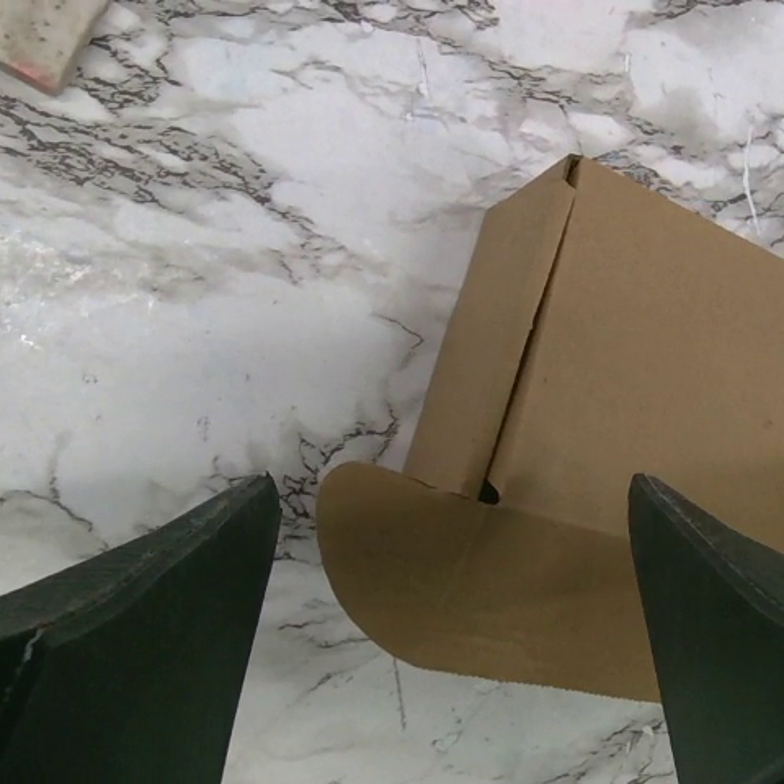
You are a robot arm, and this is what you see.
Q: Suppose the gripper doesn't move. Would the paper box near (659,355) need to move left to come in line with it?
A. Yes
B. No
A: A
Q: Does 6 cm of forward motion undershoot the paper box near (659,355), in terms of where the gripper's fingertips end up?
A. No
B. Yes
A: A
